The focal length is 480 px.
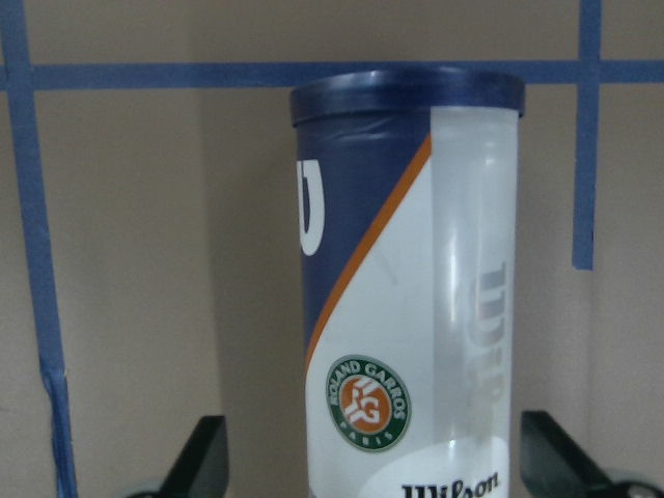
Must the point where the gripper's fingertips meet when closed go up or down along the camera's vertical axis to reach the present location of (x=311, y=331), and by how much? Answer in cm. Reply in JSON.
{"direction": "up", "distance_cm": 3.1}

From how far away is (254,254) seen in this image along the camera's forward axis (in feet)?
0.672

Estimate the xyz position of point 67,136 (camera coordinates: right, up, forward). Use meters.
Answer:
(-0.106, 0.046, 0.192)

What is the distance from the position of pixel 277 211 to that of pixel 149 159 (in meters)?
0.056

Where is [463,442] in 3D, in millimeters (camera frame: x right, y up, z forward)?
(40, -58, 147)

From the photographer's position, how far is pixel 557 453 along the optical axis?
0.120 m

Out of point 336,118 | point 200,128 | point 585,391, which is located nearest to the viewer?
point 336,118

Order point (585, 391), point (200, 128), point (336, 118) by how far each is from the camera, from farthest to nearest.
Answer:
point (585, 391) → point (200, 128) → point (336, 118)

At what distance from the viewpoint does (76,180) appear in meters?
0.195

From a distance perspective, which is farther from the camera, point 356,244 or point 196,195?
point 196,195

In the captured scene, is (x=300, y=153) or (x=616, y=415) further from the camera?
(x=616, y=415)

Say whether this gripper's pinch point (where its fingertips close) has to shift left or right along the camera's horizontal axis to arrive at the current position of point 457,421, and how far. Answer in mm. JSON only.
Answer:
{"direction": "right", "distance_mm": 25}

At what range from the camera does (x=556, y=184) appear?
0.211 m

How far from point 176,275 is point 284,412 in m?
0.077

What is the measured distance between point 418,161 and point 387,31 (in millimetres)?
89

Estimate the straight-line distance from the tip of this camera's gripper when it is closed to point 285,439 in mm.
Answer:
72

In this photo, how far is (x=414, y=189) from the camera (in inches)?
5.37

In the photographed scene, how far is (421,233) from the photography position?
5.44 inches

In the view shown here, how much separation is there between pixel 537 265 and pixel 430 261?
9.9 centimetres

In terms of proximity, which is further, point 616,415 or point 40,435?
point 616,415

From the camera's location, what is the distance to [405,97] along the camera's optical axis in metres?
0.132

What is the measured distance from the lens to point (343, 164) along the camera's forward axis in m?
0.142

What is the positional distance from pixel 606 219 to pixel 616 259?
0.064ft

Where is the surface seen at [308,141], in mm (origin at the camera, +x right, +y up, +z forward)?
(-8, 34, 149)

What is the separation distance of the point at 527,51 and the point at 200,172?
0.146 m

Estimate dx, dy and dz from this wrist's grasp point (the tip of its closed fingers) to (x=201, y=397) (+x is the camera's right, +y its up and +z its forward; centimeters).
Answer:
(-7.0, -0.7, 5.1)

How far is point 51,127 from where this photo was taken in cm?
19.1
